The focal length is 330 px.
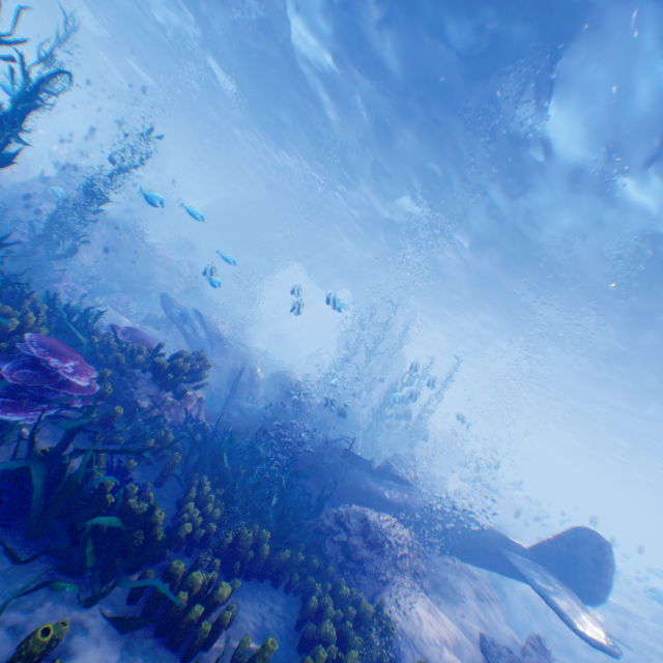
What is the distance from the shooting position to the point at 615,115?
8.55 metres

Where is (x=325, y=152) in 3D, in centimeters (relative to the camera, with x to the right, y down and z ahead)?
(-32, -995, 1845)

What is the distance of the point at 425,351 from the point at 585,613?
45330mm

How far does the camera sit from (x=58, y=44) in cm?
979

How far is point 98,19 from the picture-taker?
20.7 metres

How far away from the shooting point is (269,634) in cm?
430

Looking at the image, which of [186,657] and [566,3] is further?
[566,3]

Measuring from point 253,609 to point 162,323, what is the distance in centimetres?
1297

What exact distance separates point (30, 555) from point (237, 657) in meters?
2.39

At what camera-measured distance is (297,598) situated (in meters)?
5.21

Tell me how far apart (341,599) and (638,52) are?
12.3m

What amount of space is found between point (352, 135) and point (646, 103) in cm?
1083

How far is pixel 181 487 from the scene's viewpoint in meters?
5.90

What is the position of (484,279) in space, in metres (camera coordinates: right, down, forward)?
(9.30, -3.18, 20.17)

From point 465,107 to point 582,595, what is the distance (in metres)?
14.3

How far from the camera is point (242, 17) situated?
13320 millimetres

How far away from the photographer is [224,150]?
2759cm

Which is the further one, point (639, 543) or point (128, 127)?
point (128, 127)

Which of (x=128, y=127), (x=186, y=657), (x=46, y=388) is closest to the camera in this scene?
(x=186, y=657)

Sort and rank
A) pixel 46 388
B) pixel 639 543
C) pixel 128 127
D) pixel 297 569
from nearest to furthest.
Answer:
pixel 46 388 < pixel 297 569 < pixel 639 543 < pixel 128 127

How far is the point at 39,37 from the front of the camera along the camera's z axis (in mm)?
30703

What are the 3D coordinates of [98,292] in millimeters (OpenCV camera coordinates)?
(-8797, -1469, 12539)
